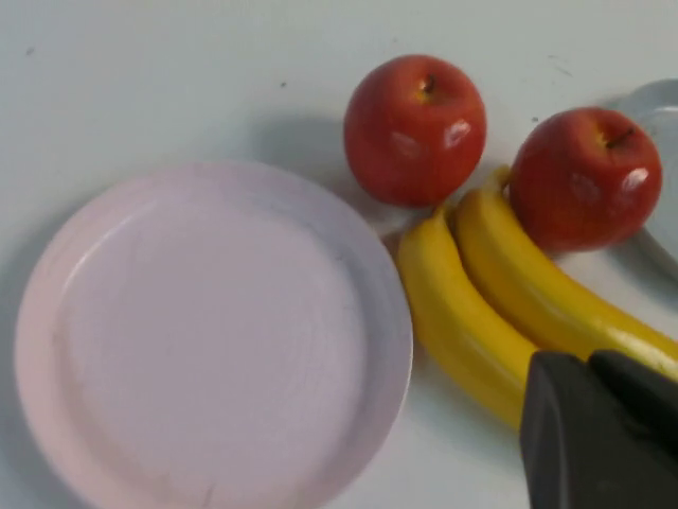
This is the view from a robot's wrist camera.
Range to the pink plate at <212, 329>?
32.4 centimeters
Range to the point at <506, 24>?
51.5 centimeters
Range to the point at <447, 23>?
50.0 centimeters
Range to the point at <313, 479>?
29.1 centimeters
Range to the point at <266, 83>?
42.3 centimeters
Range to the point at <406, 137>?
33.0 centimeters
